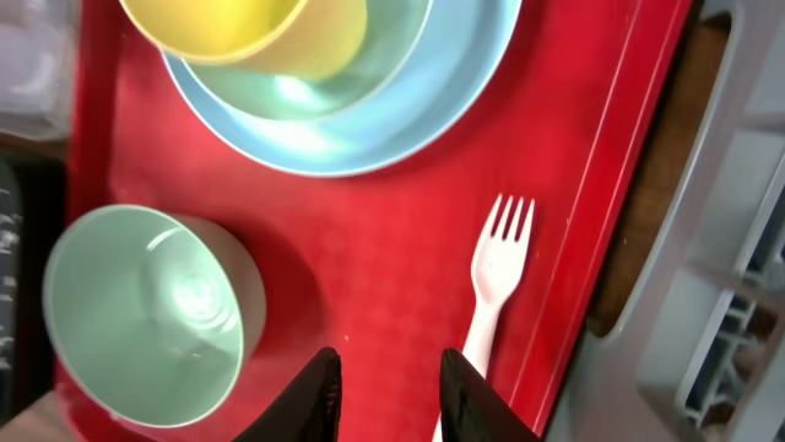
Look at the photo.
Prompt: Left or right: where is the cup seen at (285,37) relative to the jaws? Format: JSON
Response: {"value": "left"}

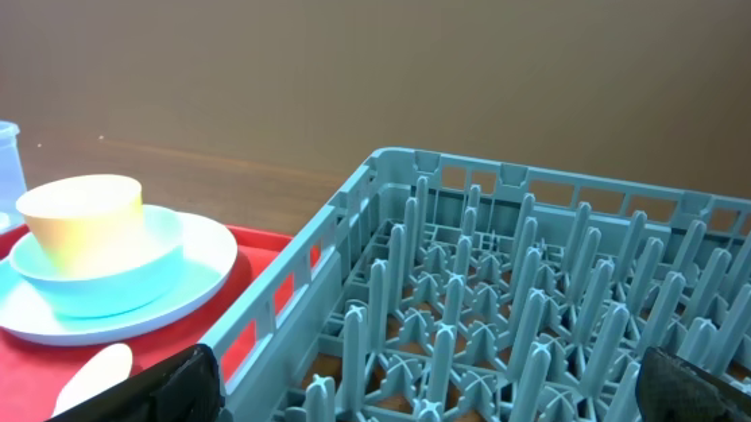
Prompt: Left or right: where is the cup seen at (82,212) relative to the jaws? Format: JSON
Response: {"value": "left"}

